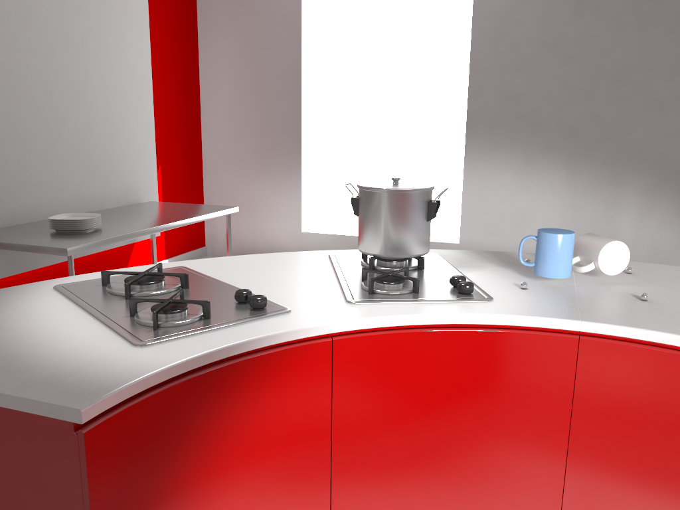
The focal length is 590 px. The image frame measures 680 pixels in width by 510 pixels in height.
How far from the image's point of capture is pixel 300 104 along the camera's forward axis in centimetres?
505

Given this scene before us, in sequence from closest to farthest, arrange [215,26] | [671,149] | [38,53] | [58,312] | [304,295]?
1. [58,312]
2. [304,295]
3. [38,53]
4. [671,149]
5. [215,26]

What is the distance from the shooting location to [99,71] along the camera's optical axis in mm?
3734

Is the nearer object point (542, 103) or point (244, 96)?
point (542, 103)

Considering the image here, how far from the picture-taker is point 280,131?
5.16 m

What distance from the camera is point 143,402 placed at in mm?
813

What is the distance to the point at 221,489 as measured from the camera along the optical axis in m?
0.97

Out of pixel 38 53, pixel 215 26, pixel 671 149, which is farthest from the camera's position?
pixel 215 26

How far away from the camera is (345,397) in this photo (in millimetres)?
1086

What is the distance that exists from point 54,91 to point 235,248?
241 centimetres

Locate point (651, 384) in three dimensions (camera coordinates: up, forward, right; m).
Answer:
(-0.23, 1.04, 0.55)

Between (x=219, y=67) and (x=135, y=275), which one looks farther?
(x=219, y=67)

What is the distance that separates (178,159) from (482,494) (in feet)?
14.7

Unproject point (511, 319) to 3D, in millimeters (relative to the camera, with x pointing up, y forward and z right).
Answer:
(-119, 1098, 320)

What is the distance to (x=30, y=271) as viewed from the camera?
147 inches

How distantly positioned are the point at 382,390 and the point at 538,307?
347 mm

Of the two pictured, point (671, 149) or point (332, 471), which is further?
point (671, 149)

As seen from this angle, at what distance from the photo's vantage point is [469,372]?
1127mm

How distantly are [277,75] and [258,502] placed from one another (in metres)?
4.52

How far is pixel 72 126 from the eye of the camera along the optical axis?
11.7 feet

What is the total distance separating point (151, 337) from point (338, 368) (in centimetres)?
33

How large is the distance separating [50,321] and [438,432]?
2.45ft

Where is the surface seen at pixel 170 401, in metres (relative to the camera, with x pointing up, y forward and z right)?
(-0.21, 0.86, -0.25)
